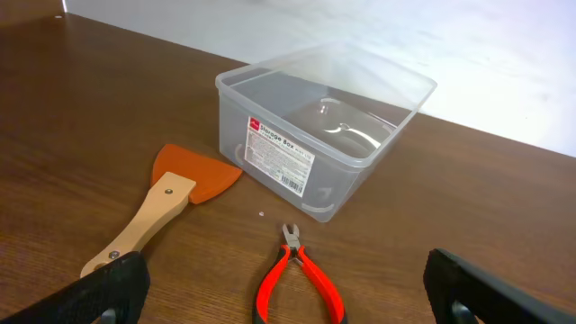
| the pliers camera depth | 27.5 cm |
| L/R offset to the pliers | 0.4 cm to the right |
